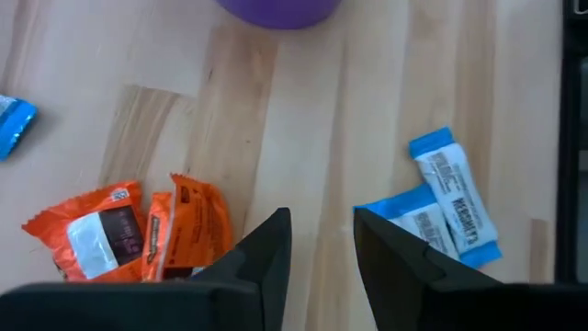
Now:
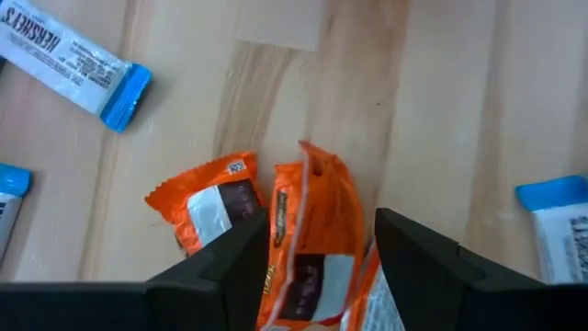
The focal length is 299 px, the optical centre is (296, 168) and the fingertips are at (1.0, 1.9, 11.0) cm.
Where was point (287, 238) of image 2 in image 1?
[157, 255]
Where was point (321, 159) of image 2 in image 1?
[190, 189]
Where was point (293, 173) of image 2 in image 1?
[166, 200]
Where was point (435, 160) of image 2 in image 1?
[294, 187]
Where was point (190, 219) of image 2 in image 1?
[69, 243]
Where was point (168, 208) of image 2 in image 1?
[48, 234]
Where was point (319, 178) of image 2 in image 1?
[187, 205]
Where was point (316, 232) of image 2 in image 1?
[183, 249]
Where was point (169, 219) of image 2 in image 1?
[48, 244]
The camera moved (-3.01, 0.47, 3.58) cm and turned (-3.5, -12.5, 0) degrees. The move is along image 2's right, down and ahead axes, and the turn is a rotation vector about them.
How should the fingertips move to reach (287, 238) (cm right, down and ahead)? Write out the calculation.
In image 1: (157, 255)
Lens distortion: small
Corrected for the turn = (157, 255) rotated by (3.5, 12.5, 0) degrees = (232, 230)
Disparity in x = 232 − 287 = -55 px
Pixels from centre = 232 − 296 = -64 px
Depth = (focal length × move right − pixels from centre × move ahead) ÷ disparity = (299 × (-3.01) − (-64) × 3.58) ÷ (-55) = (-899.99 − (-229.12)) ÷ (-55) = -670.87 ÷ (-55) = 12.2 cm
Right of the camera = (x − centre x) × depth ÷ focal length = (287 − 296) × 12.2 ÷ 299 = -0.4 cm
Down from the camera = (y − centre y) × depth ÷ focal length = (238 − 168) × 12.2 ÷ 299 = 2.9 cm
Offset = (right, down, depth) − fingertips = (-0.4, 2.9, 12.2) − (1.0, 1.9, 11.0) = (-1.4, 1.0, 1.2) cm
If I closed now, would that point be between the fingertips? maybe
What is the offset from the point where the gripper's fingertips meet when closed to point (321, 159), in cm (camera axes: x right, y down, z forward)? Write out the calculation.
In image 1: (190, 189)
Lens distortion: small
Corrected for the turn = (190, 189) rotated by (3.5, 12.5, 0) degrees = (259, 170)
Disparity in x = 259 − 321 = -62 px
Pixels from centre = 259 − 296 = -37 px
Depth = (focal length × move right − pixels from centre × move ahead) ÷ disparity = (299 × (-3.01) − (-37) × 3.58) ÷ (-62) = (-899.99 − (-132.46)) ÷ (-62) = -767.53 ÷ (-62) = 12.4 cm
Right of the camera = (x − centre x) × depth ÷ focal length = (321 − 296) × 12.4 ÷ 299 = 1.0 cm
Down from the camera = (y − centre y) × depth ÷ focal length = (159 − 168) × 12.4 ÷ 299 = -0.4 cm
Offset = (right, down, depth) − fingertips = (1.0, -0.4, 12.4) − (1.0, 1.9, 11.0) = (0.0, -2.3, 1.4) cm
If I closed now, would that point be between the fingertips? no
